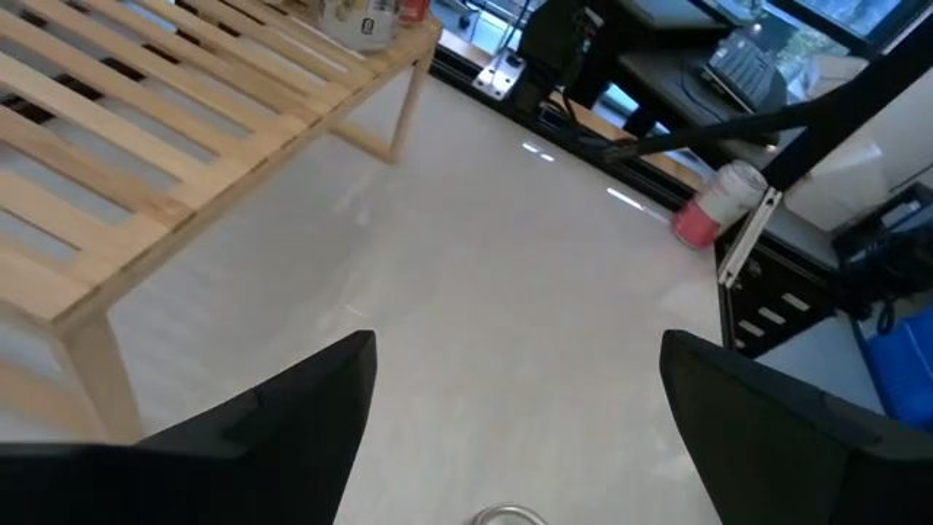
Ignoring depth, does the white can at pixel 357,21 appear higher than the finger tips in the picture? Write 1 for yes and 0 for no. 1.
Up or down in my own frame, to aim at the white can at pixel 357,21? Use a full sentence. Going by the hand-eye camera, the hand must shift toward the white can at pixel 357,21 up.
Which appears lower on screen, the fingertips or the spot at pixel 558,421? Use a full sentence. In the image, the spot at pixel 558,421 appears lower than the fingertips.
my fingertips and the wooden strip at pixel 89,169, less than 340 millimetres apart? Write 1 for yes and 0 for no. 1
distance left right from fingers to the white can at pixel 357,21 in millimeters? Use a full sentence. The horizontal offset in the image from the tool tip to the white can at pixel 357,21 is 90 millimetres left.
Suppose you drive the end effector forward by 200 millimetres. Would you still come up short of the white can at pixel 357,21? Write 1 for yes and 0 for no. 1
